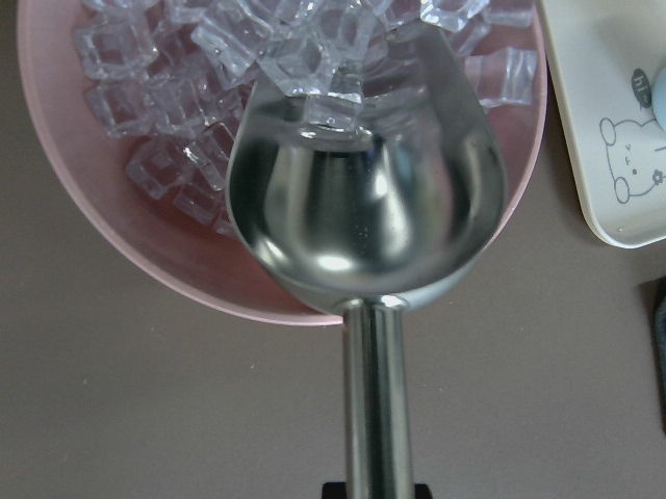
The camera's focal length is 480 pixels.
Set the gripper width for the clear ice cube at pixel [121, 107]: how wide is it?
1.9 centimetres
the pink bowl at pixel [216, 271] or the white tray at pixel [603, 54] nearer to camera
the pink bowl
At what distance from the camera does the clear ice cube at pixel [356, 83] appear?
14.7 centimetres
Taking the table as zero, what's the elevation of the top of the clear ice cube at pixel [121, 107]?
6.0 centimetres
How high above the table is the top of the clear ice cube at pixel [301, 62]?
12.9 centimetres
